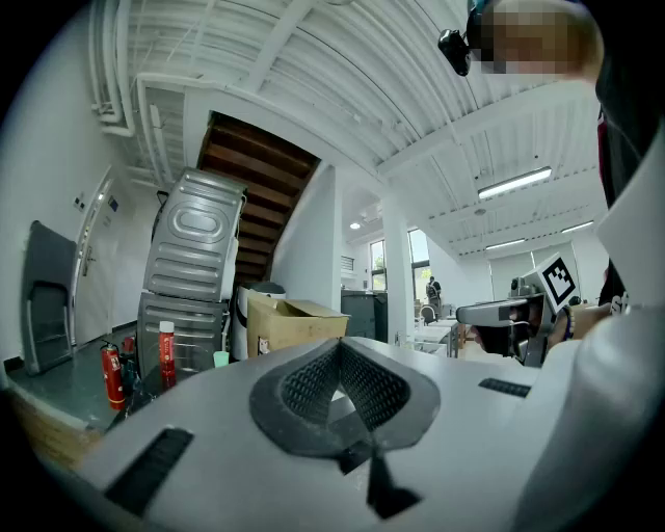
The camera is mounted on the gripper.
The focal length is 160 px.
<question>Estimate the depth separation of the spot at (432, 210) relative to the spot at (326, 300). Report lengths in meters.</question>
<answer>1.48</answer>
<question>Depth reading at the spot at (391, 129), in meters?</question>
<answer>1.32</answer>
<question>Let me know the depth of the spot at (373, 282). Report lengths in meters.</question>
<answer>6.16</answer>
<question>What depth does the camera see the spot at (348, 262) at, in meters?</question>
<answer>6.25</answer>
<question>How far into the scene is the spot at (311, 211), counting from the camera, in meters?</question>
<answer>1.88</answer>
<question>3.2 metres — is the spot at (310, 301) closer than that to the camera? (yes/no)</question>
<answer>Yes</answer>
